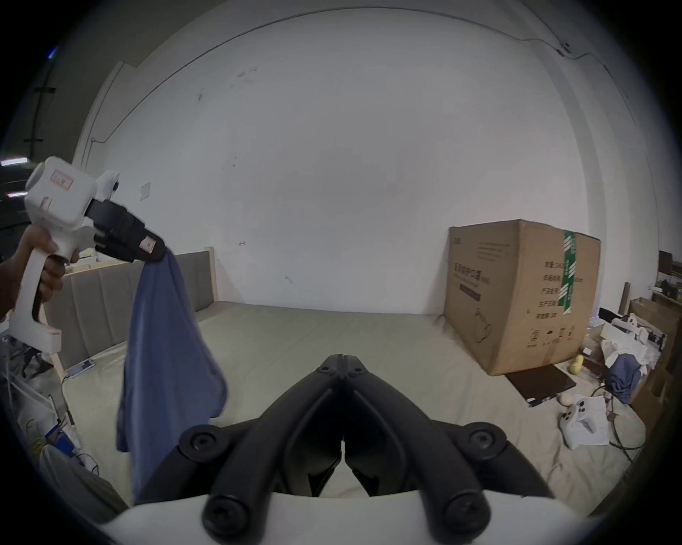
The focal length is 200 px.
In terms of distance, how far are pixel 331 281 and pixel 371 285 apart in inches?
8.92

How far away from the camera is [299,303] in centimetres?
120.2

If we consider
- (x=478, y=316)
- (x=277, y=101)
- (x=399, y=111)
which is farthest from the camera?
(x=277, y=101)

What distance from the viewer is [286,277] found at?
3.906ft

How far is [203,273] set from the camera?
1.14m

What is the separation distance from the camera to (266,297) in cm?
123.3

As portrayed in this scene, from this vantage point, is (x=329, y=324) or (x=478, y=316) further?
(x=329, y=324)

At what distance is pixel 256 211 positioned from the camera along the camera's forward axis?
3.785 ft

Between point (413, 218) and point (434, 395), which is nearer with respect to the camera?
point (434, 395)

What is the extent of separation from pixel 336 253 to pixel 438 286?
1.999 feet

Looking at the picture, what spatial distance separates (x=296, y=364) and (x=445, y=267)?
0.91 m

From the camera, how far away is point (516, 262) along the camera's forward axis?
16.84 inches

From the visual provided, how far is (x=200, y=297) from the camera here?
1.10 metres

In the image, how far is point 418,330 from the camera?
86.7cm

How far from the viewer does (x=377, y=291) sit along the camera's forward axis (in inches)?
43.96

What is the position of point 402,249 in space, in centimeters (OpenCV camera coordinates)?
(33.4, -12.9, 105.9)

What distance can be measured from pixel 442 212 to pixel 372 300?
63.6 cm

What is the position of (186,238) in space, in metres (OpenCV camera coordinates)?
(-1.209, -0.268, 1.276)

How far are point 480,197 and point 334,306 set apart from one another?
1.08m

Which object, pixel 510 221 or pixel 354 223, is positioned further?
pixel 354 223

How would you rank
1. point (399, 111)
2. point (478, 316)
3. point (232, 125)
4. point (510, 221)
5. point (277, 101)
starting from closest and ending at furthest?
point (510, 221) → point (478, 316) → point (399, 111) → point (277, 101) → point (232, 125)

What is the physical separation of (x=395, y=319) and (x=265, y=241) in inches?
34.71

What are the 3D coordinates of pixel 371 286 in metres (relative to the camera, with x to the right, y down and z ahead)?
(0.173, 0.073, 1.117)
